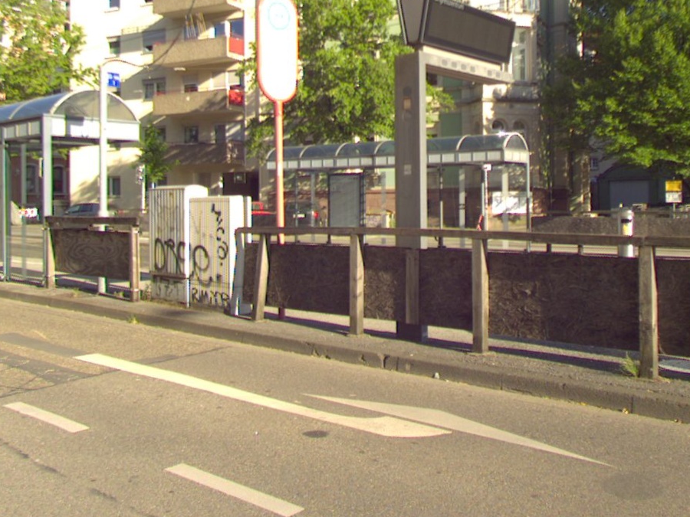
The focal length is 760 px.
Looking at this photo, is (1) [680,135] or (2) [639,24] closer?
(2) [639,24]

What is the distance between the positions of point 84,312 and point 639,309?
273 inches

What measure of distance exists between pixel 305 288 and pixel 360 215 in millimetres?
14814

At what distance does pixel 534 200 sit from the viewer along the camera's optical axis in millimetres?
34593

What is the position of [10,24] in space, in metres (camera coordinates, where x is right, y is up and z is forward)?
(-19.22, 13.08, 43.38)

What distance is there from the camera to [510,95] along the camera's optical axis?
34031mm

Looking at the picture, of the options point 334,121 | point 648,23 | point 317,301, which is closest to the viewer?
point 317,301

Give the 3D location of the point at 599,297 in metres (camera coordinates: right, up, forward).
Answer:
(1.94, -0.29, 5.85)

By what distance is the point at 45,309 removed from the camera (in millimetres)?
10477

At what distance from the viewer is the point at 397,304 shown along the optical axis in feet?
23.6

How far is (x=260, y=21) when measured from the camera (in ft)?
26.3

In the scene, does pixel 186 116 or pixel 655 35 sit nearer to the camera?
pixel 655 35

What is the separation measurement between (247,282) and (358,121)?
1016 inches

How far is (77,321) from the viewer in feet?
31.1

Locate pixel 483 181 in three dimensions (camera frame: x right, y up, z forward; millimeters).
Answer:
(3681, 2006, 20075)

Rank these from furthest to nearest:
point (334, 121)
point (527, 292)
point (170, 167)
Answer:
point (170, 167), point (334, 121), point (527, 292)

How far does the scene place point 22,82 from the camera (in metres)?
43.2

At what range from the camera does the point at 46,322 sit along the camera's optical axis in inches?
367

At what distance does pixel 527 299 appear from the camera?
6279mm

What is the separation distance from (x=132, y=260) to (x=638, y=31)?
981 inches

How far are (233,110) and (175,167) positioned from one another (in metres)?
4.28

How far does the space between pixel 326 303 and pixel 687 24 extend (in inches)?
992
